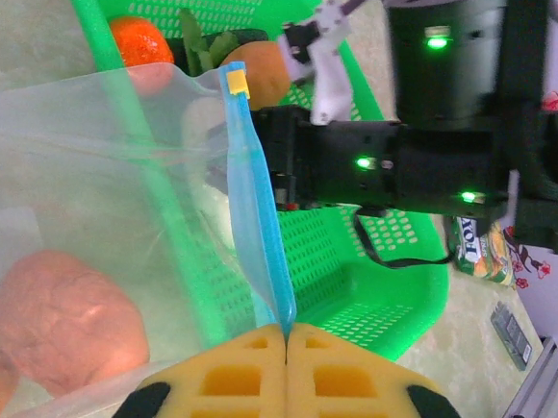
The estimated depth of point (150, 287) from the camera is 27.9 centimetres.
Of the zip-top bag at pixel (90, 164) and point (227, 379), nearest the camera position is point (227, 379).
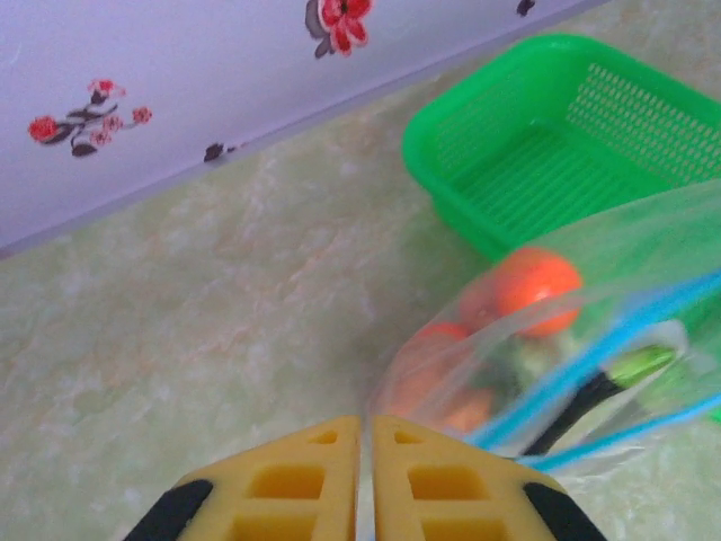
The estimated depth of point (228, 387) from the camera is 41.8 centimetres.
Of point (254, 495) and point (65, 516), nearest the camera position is point (254, 495).
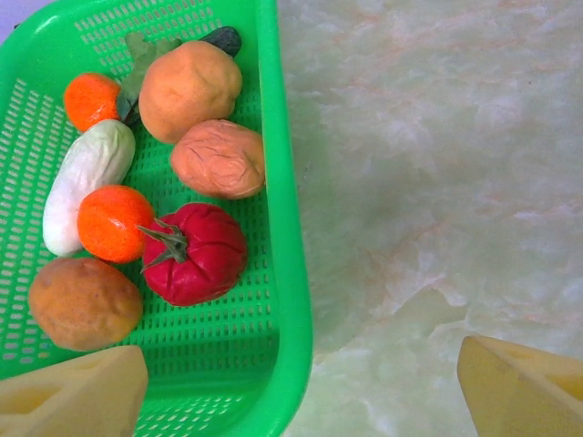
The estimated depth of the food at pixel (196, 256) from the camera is 22.5 centimetres.
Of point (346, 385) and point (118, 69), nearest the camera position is point (346, 385).
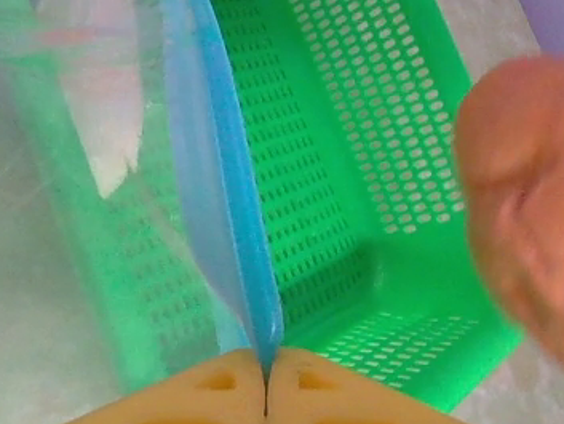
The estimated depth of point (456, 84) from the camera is 37.7 centimetres.
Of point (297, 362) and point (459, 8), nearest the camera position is point (297, 362).
